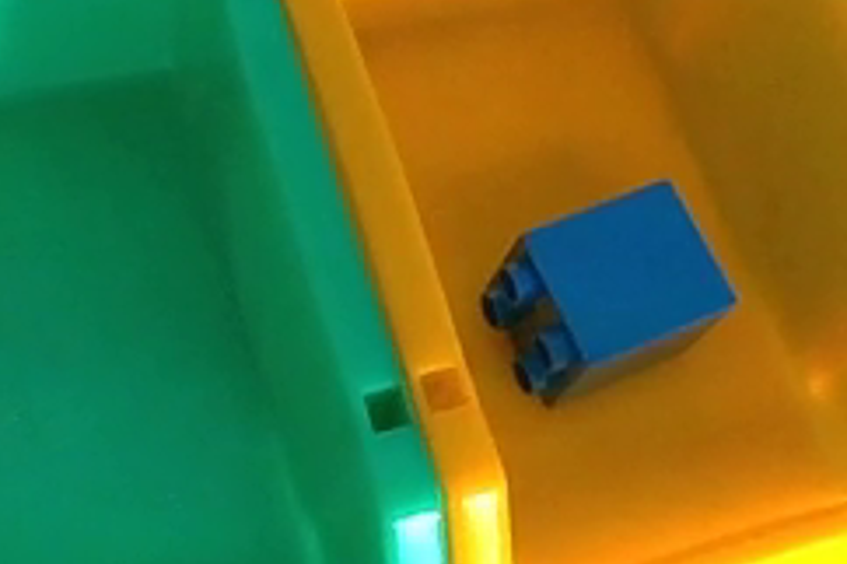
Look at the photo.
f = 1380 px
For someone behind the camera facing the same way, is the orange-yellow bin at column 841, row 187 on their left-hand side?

no

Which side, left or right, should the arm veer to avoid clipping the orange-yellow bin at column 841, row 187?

left

